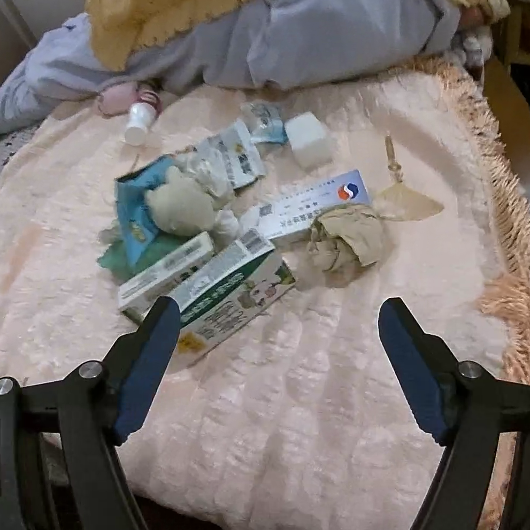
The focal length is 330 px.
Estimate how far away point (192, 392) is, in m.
0.230
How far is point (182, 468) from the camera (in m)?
0.189
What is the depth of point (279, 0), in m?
0.313
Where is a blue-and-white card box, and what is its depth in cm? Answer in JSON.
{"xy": [314, 202], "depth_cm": 28.9}
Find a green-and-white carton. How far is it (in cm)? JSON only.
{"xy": [229, 293], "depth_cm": 23.1}
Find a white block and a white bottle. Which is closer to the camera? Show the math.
White block: pixel (308, 137), depth ≈ 32.2 cm
White bottle: pixel (140, 119), depth ≈ 47.7 cm
Comparison: 32.2 < 47.7
Answer: white block
